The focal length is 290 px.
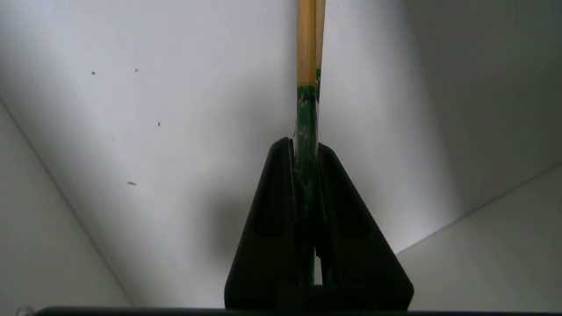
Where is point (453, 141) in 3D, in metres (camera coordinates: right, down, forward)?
(0.119, -0.011, 0.195)

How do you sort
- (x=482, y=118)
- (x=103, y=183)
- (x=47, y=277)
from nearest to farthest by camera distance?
(x=47, y=277) < (x=103, y=183) < (x=482, y=118)

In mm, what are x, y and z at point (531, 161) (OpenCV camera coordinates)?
(186, 3, 210)

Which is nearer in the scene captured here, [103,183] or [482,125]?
[103,183]

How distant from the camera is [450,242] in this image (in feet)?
0.631

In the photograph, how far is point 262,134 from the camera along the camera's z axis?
0.166m

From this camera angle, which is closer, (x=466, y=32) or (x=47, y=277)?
(x=47, y=277)

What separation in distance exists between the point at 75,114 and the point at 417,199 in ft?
0.699

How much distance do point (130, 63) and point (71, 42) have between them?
0.029 meters

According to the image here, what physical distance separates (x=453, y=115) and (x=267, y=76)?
0.129m

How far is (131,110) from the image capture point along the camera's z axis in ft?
0.496

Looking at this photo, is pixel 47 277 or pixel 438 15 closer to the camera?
pixel 47 277

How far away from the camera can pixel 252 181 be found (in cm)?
16.8

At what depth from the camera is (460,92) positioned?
19.1 cm

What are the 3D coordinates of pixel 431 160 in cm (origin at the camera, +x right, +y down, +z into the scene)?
(10.3, 0.2, 19.4)

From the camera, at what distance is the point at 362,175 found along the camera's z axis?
0.183 m

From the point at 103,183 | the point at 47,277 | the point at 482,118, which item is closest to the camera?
the point at 47,277

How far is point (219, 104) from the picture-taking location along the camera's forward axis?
0.160 meters

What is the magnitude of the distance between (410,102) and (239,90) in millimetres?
110

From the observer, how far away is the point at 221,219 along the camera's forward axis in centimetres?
16.9

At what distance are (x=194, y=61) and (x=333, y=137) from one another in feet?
0.298

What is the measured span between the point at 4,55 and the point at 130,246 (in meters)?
0.115

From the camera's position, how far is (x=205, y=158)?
0.531 ft
